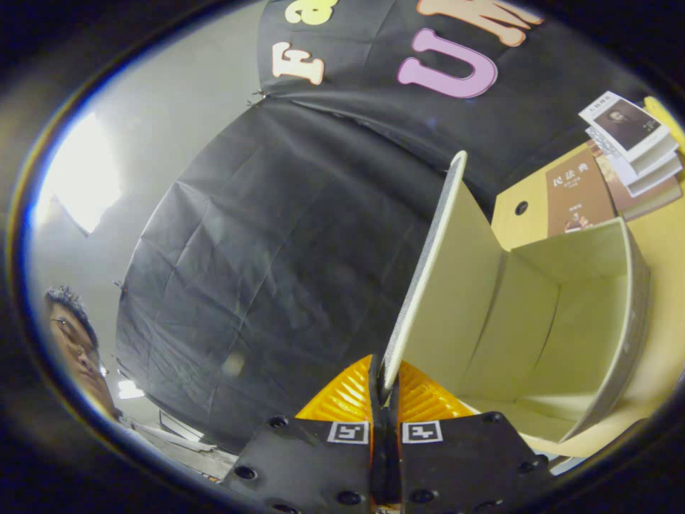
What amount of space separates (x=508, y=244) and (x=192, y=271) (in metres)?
1.125

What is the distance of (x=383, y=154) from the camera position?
0.896m

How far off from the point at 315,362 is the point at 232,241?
0.576 metres

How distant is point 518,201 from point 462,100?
1.519 feet

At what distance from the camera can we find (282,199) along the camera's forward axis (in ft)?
2.830

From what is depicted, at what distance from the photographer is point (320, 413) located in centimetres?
7.9

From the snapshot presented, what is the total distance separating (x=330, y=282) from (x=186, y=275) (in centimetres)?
58.9

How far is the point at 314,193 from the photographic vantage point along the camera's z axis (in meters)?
0.872

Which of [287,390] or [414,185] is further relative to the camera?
[414,185]

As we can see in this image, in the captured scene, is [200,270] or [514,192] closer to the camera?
[514,192]

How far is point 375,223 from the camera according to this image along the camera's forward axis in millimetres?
851

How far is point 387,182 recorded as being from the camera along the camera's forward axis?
89.7 centimetres

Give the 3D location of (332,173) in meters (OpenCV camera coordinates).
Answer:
(-0.053, -0.387, 0.894)

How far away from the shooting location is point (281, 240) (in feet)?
2.705

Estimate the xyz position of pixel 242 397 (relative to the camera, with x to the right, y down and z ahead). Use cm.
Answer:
(-41.8, 59.6, 67.9)

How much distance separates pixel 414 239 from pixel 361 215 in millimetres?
226

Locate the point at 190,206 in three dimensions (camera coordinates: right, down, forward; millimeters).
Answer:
(-678, -253, 850)

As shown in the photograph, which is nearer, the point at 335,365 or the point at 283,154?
the point at 335,365

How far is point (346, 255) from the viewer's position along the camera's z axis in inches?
32.25

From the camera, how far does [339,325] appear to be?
0.762 m

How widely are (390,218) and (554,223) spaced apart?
581 millimetres
